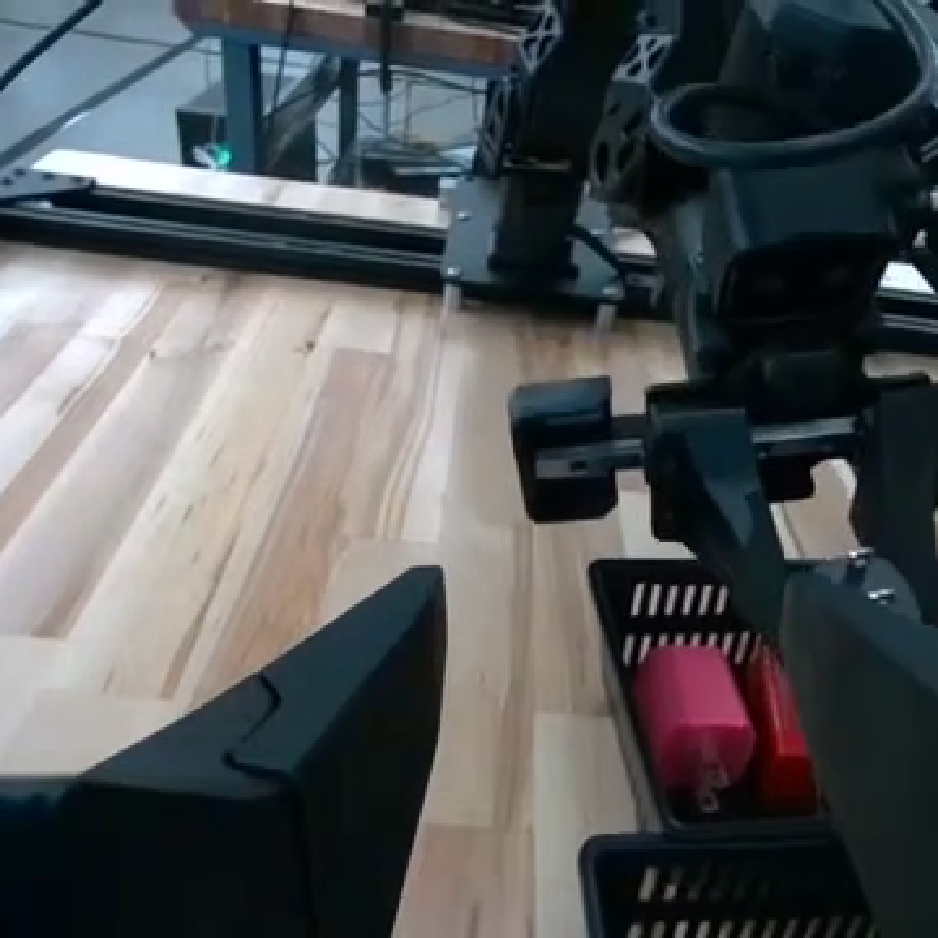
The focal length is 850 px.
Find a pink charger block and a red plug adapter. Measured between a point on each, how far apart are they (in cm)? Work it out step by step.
Pink charger block: at (694, 715), depth ≈ 29.3 cm
Red plug adapter: at (785, 759), depth ≈ 29.6 cm
Difference in the image plane ≈ 3.7 cm
Depth difference = 29.6 - 29.3 = 0.3 cm
Distance = √(difference in the image plane² + depth difference²) = √(3.7² + 0.3²) = 3.7 cm
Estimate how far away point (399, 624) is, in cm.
8.8
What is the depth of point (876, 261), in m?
0.245
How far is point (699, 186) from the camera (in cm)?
31.4
